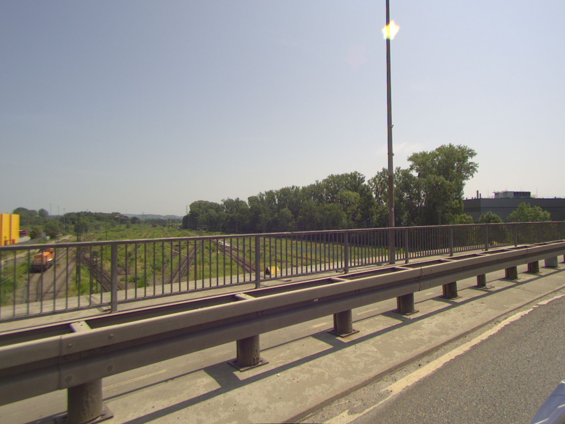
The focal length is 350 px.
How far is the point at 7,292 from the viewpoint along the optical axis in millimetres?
51205

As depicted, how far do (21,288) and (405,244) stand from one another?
6450 centimetres

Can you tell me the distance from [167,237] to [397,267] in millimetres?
5762

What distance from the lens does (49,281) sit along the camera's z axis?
61777mm

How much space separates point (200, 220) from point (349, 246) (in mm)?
44505

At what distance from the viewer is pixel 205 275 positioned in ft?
195

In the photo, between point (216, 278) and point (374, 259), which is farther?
point (216, 278)

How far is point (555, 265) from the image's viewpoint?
881 cm

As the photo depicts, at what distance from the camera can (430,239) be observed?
10.3 m

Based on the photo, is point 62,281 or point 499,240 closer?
point 499,240

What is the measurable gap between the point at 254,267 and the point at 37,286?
38.4 meters

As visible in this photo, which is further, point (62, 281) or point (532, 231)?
point (62, 281)

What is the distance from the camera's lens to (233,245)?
6284mm

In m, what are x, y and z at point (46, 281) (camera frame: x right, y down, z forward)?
(-40.82, 11.58, 61.92)

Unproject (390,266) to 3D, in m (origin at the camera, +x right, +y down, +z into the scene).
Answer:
(2.77, 1.34, 8.91)

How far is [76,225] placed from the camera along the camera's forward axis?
177ft

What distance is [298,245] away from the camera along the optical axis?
7218 mm

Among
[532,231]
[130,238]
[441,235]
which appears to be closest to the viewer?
[130,238]

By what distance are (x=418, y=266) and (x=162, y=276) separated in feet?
206

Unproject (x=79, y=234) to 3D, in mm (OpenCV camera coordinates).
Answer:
(-30884, 3256, 54157)

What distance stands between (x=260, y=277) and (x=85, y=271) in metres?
35.7

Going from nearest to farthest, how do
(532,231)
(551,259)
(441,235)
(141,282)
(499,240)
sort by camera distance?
(551,259) → (441,235) → (499,240) → (532,231) → (141,282)

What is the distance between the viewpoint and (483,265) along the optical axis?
5795mm
